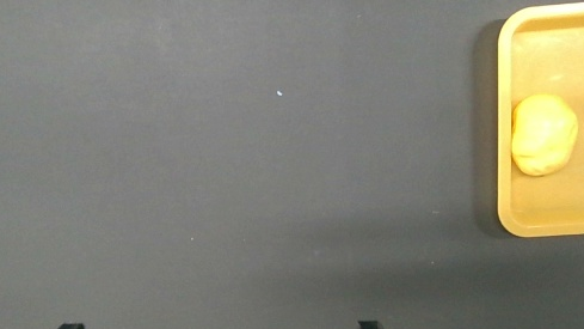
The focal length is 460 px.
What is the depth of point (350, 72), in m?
0.56
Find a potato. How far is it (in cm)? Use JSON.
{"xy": [546, 135], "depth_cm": 50.6}
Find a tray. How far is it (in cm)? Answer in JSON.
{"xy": [565, 226], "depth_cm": 54.7}
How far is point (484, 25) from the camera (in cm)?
54.2
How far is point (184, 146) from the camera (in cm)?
58.3
